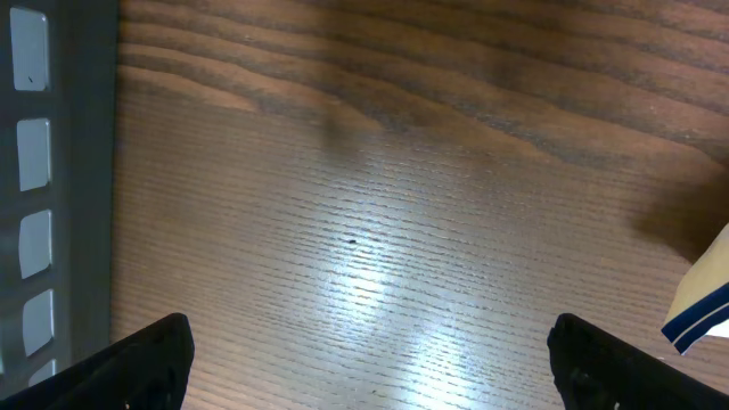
**Question:** Which is the more faraway one, point x=119, y=273 or point x=493, y=101?
[A] point x=493, y=101 [B] point x=119, y=273
**Answer:** B

**Question:** If I'm looking through this camera, how far away is point x=465, y=155?
[A] 100 mm [B] 276 mm [C] 166 mm
**Answer:** C

**Question:** Tell me by how much point x=75, y=103 is farther from the camera than point x=111, y=370.
[A] 9 mm [B] 81 mm [C] 18 mm [D] 39 mm
**Answer:** B

**Question:** Give the 3D distance separating point x=493, y=101 and point x=465, y=155.
[A] 26 mm [B] 45 mm
**Answer:** A

**Question:** what depth is point x=435, y=104 at
[A] 81 mm [B] 163 mm [C] 115 mm
**Answer:** B

**Question:** How far is point x=698, y=108 from me, looking through this camera?
[A] 37 mm [B] 149 mm [C] 74 mm
**Answer:** B

